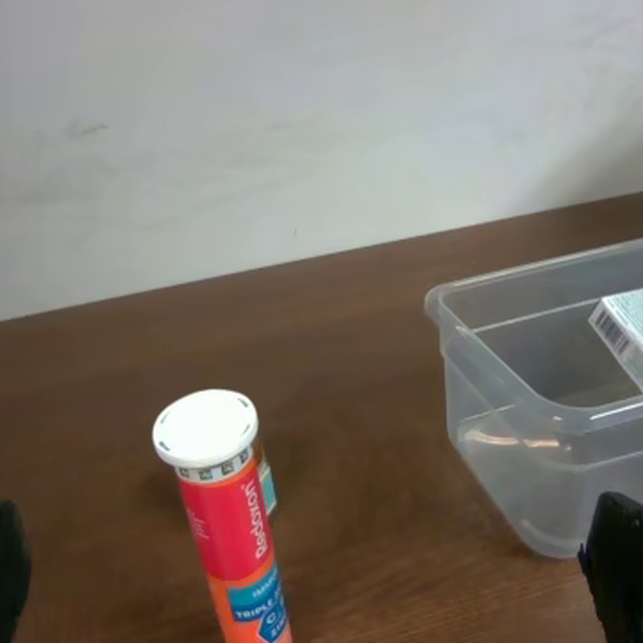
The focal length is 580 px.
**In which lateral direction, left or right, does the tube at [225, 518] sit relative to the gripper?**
Left

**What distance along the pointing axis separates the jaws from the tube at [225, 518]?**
7.0 cm

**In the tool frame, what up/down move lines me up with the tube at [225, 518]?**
Down by 6.8 cm

